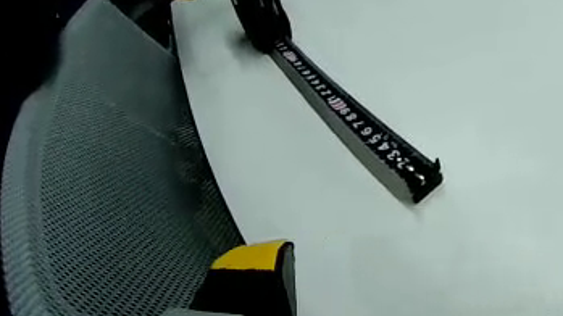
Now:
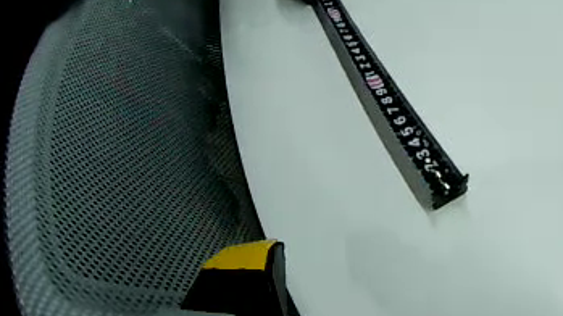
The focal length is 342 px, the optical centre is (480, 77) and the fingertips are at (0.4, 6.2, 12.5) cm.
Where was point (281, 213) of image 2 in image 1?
[269, 237]
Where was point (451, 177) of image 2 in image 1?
[424, 168]
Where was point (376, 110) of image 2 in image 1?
[343, 127]
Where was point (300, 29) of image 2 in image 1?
[260, 73]
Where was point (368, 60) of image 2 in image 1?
[328, 87]
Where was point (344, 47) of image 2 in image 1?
[304, 81]
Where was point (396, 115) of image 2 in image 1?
[362, 127]
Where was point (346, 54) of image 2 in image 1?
[306, 86]
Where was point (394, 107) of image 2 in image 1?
[359, 121]
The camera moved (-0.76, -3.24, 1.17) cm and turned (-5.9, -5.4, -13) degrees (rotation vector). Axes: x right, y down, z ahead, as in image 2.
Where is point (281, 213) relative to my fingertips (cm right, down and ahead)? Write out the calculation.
In image 1: (269, 237)
Lens distortion: large, but it has little effect on this depth
Without the rotation = (269, 237) rotated by (5.9, 5.4, 13) degrees = (293, 146)
Shift in y = 146 - 213 = -67 px
Pixels from centre = 146 - 77 = 69 px
Depth = (focal length * move down - pixels from centre * move ahead) / shift = (342 * (-3.24) - 69 * 1.17) / (-67) = (-1108.08 - 80.73) / (-67) = -1188.81 / (-67) = 17.7 cm
Right of the camera ≈ -12.5 cm
Down from the camera ≈ 8.6 cm
Offset = (right, down, depth) - fingertips = (-12.5, 8.6, 17.7) - (0.4, 6.2, 12.5) = (-12.9, 2.4, 5.2) cm
Between the fingers? no
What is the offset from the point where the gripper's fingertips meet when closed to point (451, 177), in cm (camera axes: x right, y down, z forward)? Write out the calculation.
In image 1: (424, 168)
Lens distortion: small
Without the rotation = (424, 168) rotated by (5.9, 5.4, 13) degrees = (443, 120)
Shift in y = 120 - 177 = -57 px
Pixels from centre = 120 - 77 = 43 px
Depth = (focal length * move down - pixels from centre * move ahead) / shift = (342 * (-3.24) - 43 * 1.17) / (-57) = (-1108.08 - 50.31) / (-57) = -1158.39 / (-57) = 20.3 cm
Right of the camera ≈ -1.8 cm
Down from the camera ≈ 6.2 cm
Offset = (right, down, depth) - fingertips = (-1.8, 6.2, 20.3) - (0.4, 6.2, 12.5) = (-2.2, 0.0, 7.8) cm
Between the fingers? no
